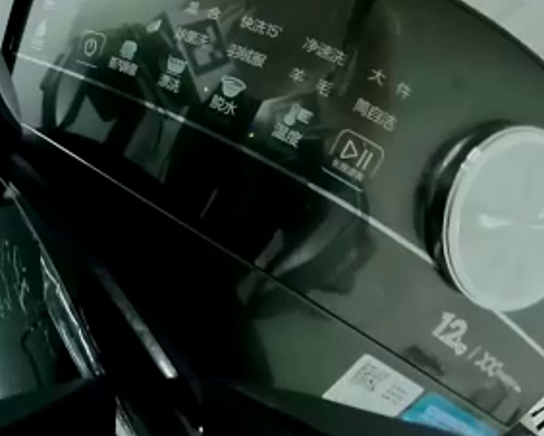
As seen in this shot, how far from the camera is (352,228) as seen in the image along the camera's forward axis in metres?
0.126

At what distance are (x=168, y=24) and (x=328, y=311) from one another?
150mm

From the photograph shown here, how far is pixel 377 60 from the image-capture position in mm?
110

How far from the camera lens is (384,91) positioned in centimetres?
11.3

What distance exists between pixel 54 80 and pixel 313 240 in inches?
6.72

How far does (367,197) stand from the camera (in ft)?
0.402

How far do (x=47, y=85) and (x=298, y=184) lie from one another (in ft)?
0.522

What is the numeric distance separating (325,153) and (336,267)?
0.155ft

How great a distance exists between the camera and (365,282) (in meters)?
0.130

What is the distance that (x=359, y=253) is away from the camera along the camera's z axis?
0.128m

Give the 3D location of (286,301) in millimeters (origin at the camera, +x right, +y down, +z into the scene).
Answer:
(8, 38, 137)

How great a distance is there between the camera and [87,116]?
13.4 cm

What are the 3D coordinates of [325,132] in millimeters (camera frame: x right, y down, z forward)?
(22, -33, 120)

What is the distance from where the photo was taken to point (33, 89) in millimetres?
136

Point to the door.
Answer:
(136,350)
